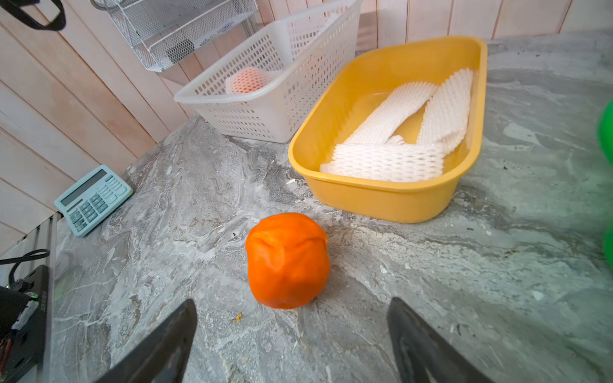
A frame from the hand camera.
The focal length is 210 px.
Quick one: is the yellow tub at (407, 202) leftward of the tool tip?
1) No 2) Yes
1
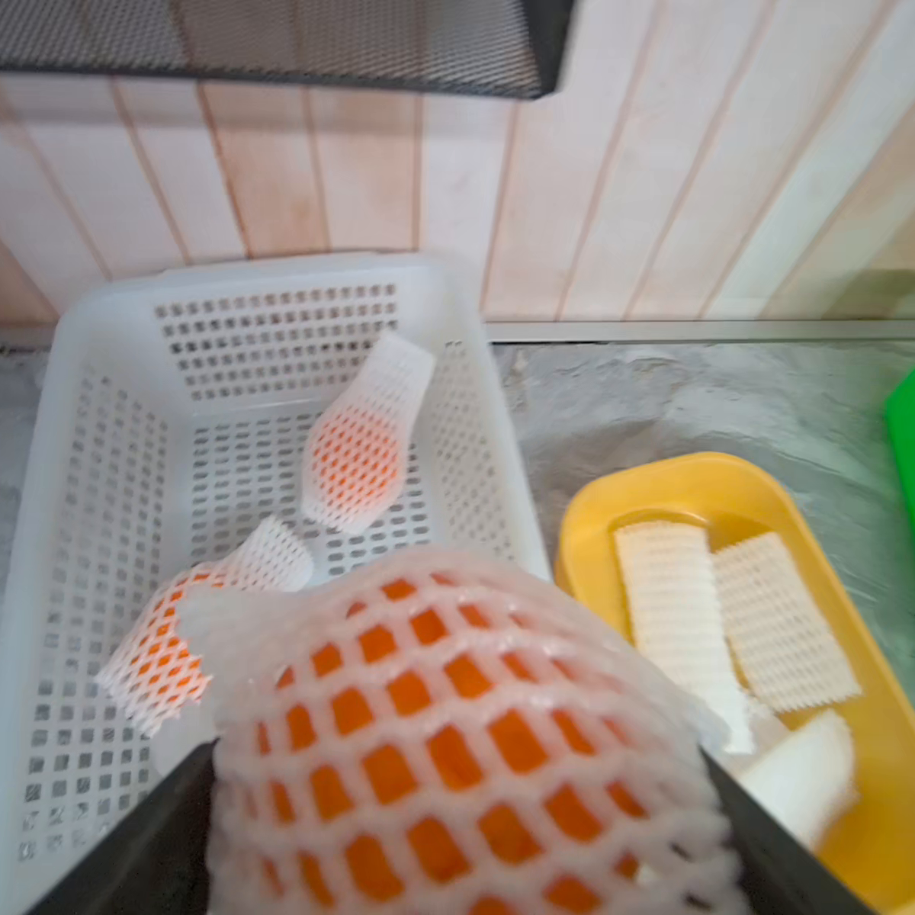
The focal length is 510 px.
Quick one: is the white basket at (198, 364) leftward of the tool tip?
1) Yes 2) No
1
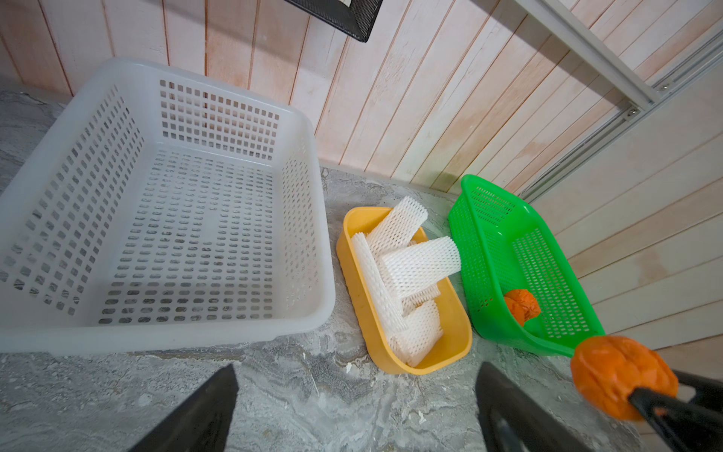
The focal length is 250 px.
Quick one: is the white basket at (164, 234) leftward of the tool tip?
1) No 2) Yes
2
